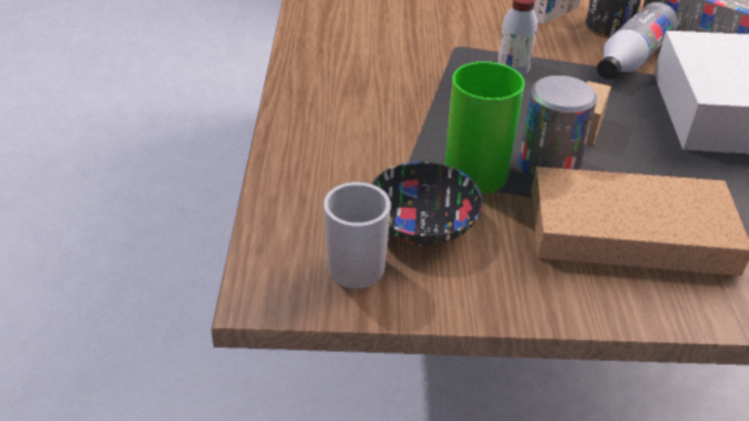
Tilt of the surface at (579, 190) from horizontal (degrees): 0°
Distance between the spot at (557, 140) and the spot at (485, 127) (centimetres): 9.4 centimetres
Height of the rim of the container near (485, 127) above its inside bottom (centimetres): 12.6 centimetres
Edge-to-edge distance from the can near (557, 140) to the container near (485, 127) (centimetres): 1.6 centimetres
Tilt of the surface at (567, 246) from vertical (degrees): 0°
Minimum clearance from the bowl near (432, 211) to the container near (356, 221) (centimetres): 1.0 centimetres
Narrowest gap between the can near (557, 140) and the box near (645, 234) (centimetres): 1.3 centimetres
